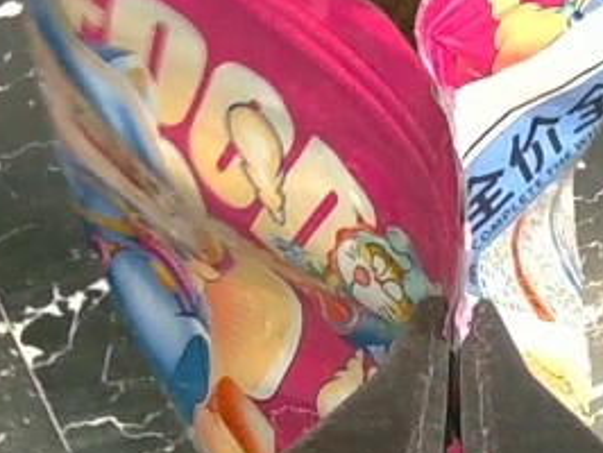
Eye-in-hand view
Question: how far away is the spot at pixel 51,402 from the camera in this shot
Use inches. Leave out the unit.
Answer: 16.7

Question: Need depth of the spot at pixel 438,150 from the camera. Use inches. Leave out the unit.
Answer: 5.4

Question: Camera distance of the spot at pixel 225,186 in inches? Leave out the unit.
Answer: 7.4

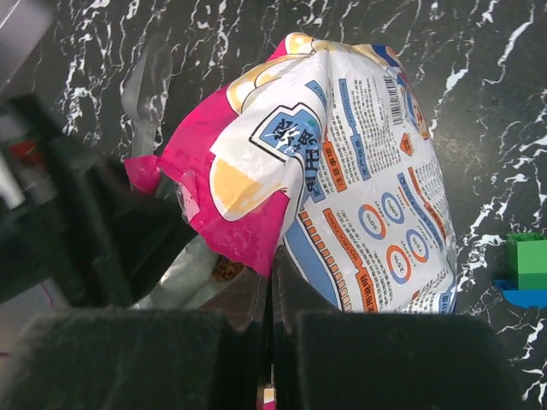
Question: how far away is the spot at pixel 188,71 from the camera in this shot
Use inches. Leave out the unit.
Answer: 18.0

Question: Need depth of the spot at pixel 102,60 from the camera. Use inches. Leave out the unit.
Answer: 19.1

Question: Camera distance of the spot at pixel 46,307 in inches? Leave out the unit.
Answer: 23.4

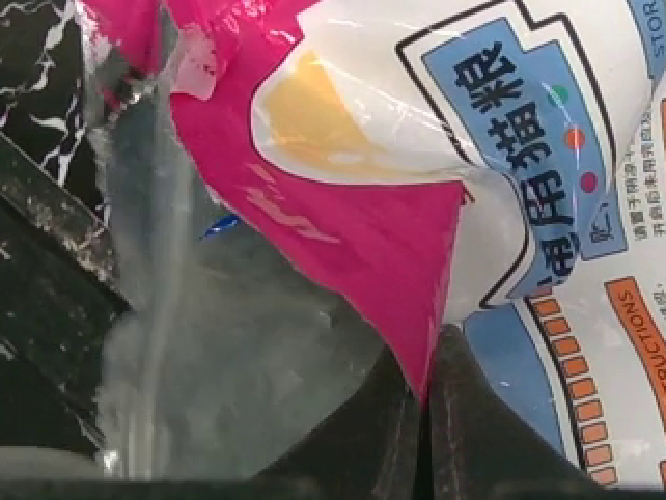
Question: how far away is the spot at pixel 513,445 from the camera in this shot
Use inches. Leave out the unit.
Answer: 3.5

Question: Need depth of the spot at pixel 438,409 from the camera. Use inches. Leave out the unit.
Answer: 4.0

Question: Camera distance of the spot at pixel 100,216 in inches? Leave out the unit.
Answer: 18.2

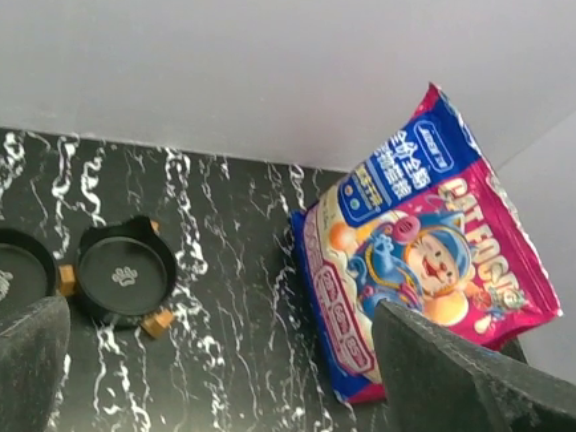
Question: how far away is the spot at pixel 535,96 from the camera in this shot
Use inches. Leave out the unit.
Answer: 35.5

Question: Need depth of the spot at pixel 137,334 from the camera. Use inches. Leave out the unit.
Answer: 24.9

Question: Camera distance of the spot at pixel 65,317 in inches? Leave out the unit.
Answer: 5.7

